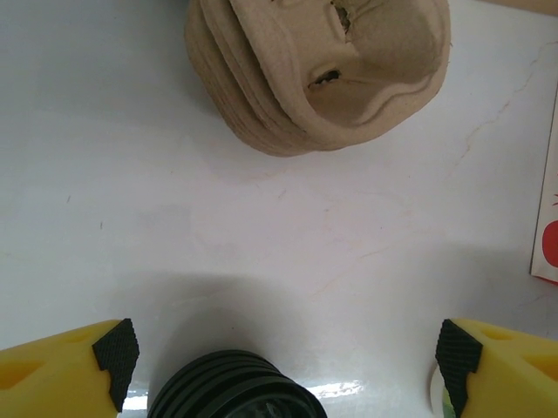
Query: Gripper needs to face the lids near (x=231, y=387). What's the shift across and up/down?
Result: Left by 2.5 centimeters, down by 7.9 centimeters.
Query: Tell me how much farther the gripper must advance to line up with the lids near (x=231, y=387).
Result: ~4.3 centimeters.
